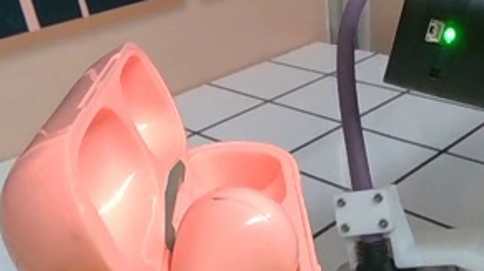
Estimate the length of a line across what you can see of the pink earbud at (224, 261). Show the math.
Actual size ≈ 1.5 cm
Edges: (172, 261), (296, 261)
Size in pixels = 296 - 172 = 124 px
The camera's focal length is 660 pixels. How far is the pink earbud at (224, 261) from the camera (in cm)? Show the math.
Depth = focal length * actual size / size in pixels = 660 * 1.5 / 124 = 8.0 cm
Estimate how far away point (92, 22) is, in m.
0.644
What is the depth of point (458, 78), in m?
0.204
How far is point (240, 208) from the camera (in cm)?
7.6
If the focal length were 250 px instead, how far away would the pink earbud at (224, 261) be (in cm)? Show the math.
Depth = focal length * actual size / size in pixels = 250 * 1.5 / 124 = 3.0 cm
